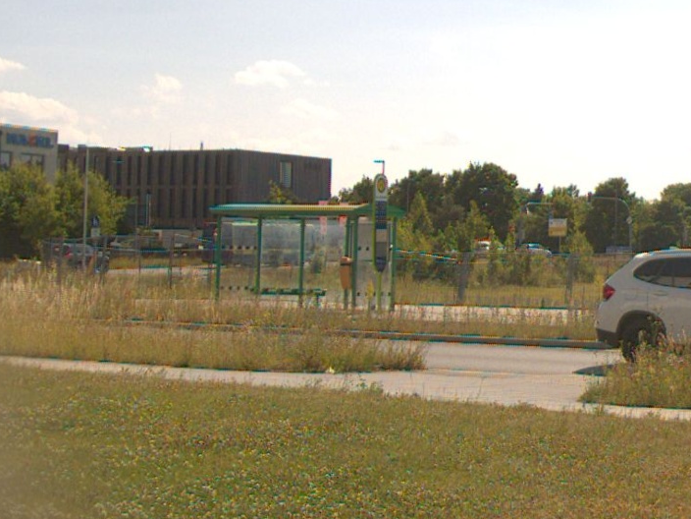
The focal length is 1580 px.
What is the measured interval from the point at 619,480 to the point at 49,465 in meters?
3.15

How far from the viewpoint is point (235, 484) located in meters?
8.47

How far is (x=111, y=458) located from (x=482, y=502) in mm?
2216

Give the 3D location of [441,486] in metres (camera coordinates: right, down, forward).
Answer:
(0.52, 1.16, 8.55)

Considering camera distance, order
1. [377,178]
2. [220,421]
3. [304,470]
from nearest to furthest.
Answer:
1. [304,470]
2. [220,421]
3. [377,178]

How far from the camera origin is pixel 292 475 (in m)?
8.83

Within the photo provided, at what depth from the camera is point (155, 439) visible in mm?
9945

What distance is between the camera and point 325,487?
8388 millimetres

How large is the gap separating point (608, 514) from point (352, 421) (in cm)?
369

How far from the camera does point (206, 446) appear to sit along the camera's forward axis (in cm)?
973

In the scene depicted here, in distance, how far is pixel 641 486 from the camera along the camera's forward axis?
28.3 ft

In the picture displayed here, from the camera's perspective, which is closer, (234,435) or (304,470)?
(304,470)

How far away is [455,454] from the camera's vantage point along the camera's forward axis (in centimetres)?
969

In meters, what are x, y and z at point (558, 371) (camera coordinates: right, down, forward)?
(2.77, 1.39, 20.51)

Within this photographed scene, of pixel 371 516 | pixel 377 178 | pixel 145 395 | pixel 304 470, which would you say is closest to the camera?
pixel 371 516

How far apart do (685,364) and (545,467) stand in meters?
7.11

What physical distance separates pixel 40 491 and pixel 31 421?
253 centimetres

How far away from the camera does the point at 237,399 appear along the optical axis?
40.6ft

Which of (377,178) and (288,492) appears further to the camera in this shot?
(377,178)

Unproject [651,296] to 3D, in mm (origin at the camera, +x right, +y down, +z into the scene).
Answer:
(4032, 479, 20724)

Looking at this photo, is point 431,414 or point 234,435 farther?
point 431,414

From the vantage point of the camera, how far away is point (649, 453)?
9963 millimetres

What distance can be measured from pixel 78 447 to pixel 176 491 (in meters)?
1.72
